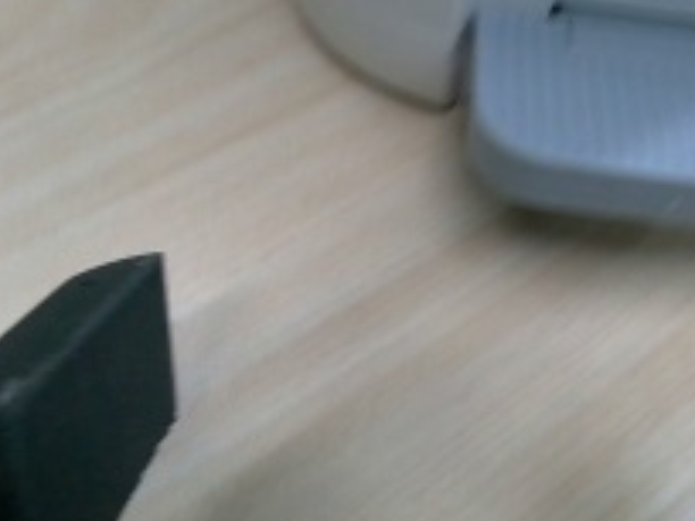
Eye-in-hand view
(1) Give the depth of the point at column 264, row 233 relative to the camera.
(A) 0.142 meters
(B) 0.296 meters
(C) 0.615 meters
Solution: A
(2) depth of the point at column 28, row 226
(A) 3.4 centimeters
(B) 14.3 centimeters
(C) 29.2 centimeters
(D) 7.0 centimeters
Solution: B
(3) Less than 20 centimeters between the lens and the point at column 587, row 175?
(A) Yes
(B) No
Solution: A
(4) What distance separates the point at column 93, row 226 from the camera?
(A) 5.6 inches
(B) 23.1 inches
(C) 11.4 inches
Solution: A
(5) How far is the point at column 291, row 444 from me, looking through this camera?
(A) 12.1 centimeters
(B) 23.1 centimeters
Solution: A
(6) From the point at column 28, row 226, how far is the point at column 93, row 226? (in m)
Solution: 0.012 meters
